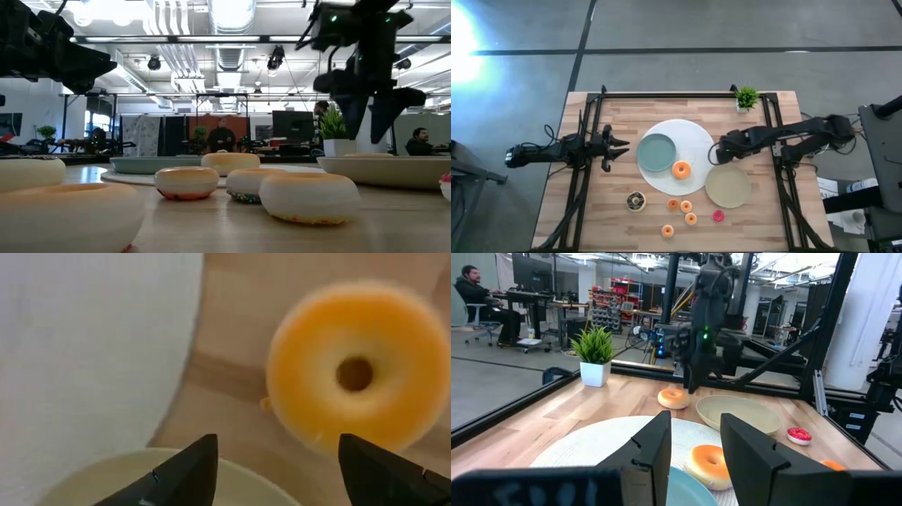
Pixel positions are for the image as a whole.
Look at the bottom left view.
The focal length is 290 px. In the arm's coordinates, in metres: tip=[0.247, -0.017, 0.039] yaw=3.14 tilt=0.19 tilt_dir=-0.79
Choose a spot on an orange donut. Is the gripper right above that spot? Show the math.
Orange donut: at (358, 371)
Going straight down, the gripper lands at: (289, 421)
Gap right in the picture ≈ 0.033 m
Gap up in the picture ≈ 0.025 m
Picture right, in the arm's axes = (cos(yaw), sin(yaw)) = (cos(3.14), sin(3.14)) = (-1.000, 0.002)
Picture up, in the arm's axes = (-sin(yaw), cos(yaw)) = (-0.002, -1.000)
Move = gap right × picture right + gap up × picture up = 0.033 × (-1.000, 0.002) + 0.025 × (-0.002, -1.000) = (-0.033, -0.025) m
Target = tip + move = (0.247, -0.017) + (-0.033, -0.025) = (0.214, -0.042) m
Distance to move = √((-0.033)² + (-0.025)²) = 0.041 m
Lined up (within 0.02 m)? 0.041 ≥ 0.02, so no
